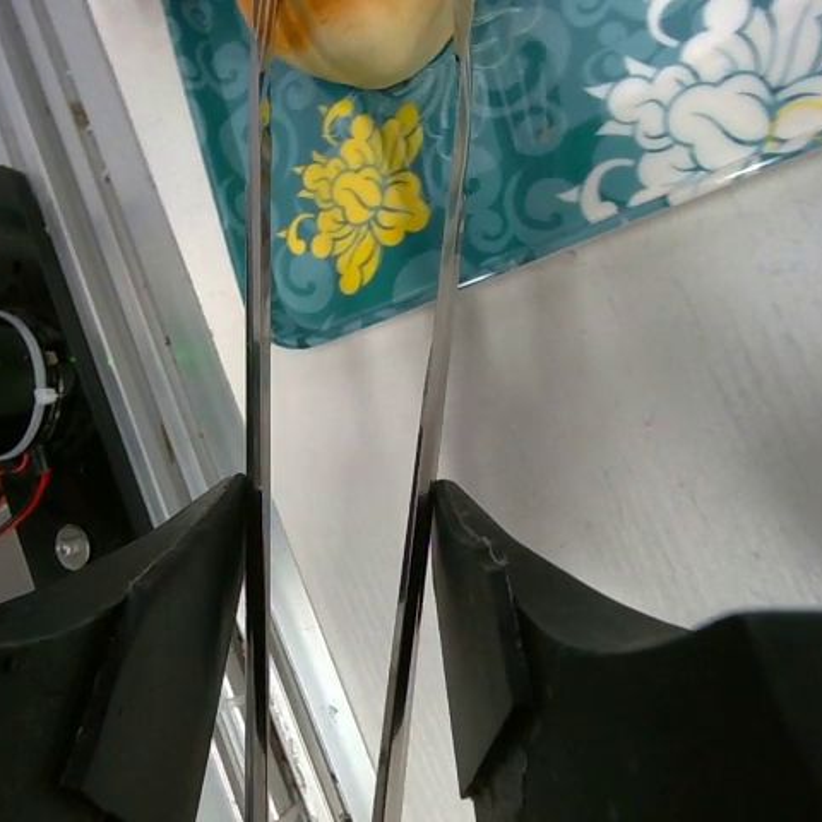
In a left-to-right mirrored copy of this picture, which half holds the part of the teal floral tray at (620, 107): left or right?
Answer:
left
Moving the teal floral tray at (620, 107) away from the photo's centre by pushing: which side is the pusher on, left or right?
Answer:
left
